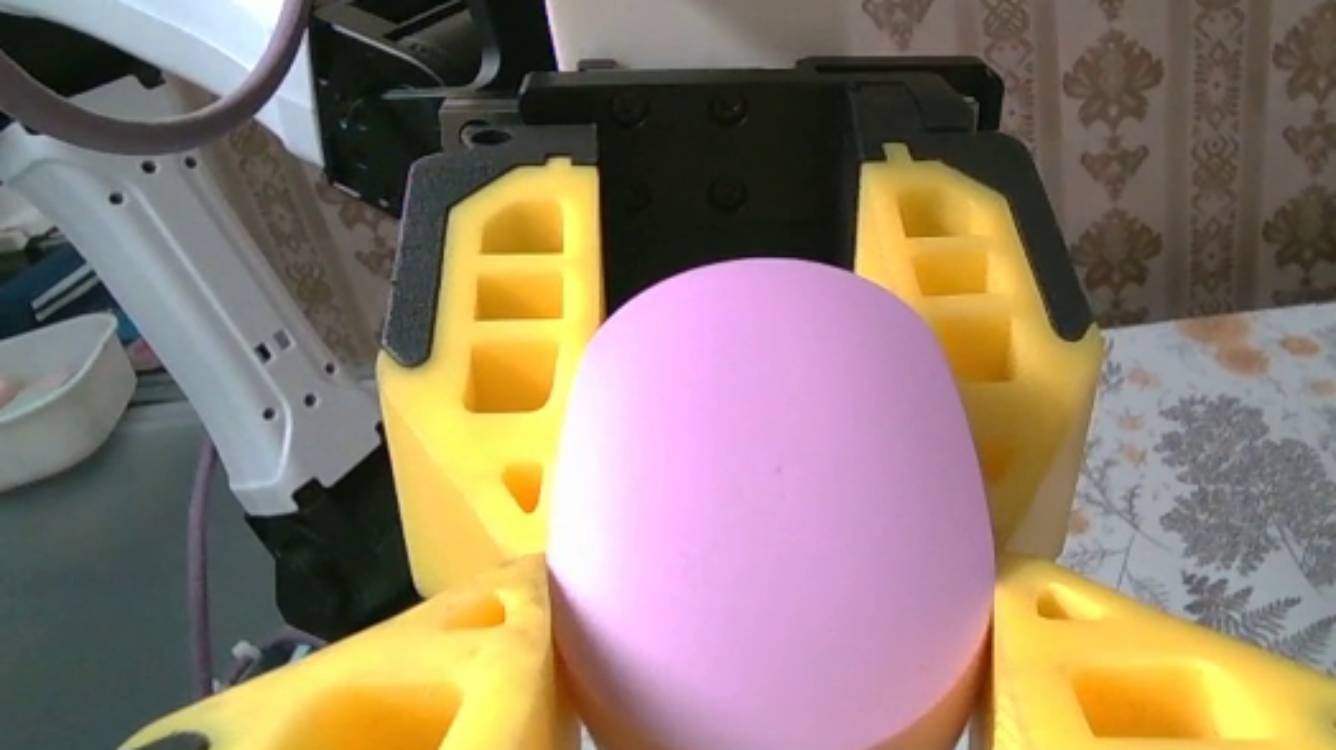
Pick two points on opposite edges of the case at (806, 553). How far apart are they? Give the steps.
Physical size: about 3.9 cm
Edge pixels: (546, 553), (993, 553)
Size in pixels = 993 - 546 = 447 px
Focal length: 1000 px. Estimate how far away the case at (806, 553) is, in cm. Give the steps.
Distance = focal length * physical size / size in pixels = 1000 * 3.9 / 447 = 8.7 cm
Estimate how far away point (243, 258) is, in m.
0.432
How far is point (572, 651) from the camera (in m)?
0.079
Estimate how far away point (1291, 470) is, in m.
0.552
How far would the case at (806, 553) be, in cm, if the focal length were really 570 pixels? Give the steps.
Distance = focal length * physical size / size in pixels = 570 * 3.9 / 447 = 5.0 cm
